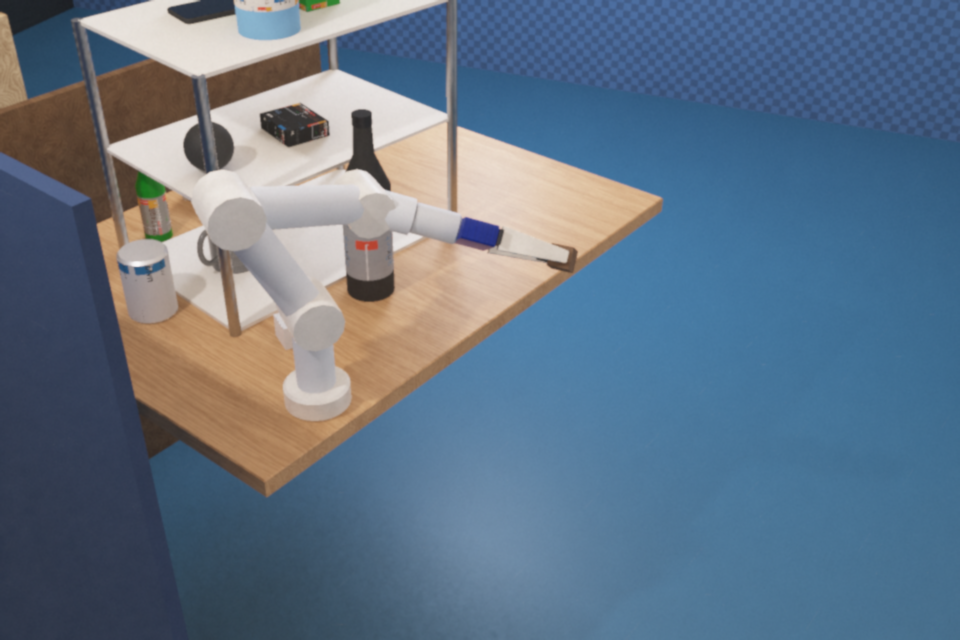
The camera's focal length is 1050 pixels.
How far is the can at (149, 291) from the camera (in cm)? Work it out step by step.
Physical size ≈ 12.4 cm
Edge pixels: (139, 240), (155, 322)
Apparent size = √((155 − 139)² + (322 − 240)²) = 84 px
Depth = focal length × physical size ÷ apparent size = 1050 × 12.4 ÷ 84 = 155.0 cm
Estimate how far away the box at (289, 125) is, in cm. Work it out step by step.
Physical size ≈ 9.1 cm
Edge pixels: (267, 132), (323, 117)
Apparent size = √((323 − 267)² + (132 − 117)²) = 58 px
Depth = focal length × physical size ÷ apparent size = 1050 × 9.1 ÷ 58 = 164.7 cm
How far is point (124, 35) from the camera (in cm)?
146.5
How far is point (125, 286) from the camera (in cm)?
156.4
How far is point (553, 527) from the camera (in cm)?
227.1
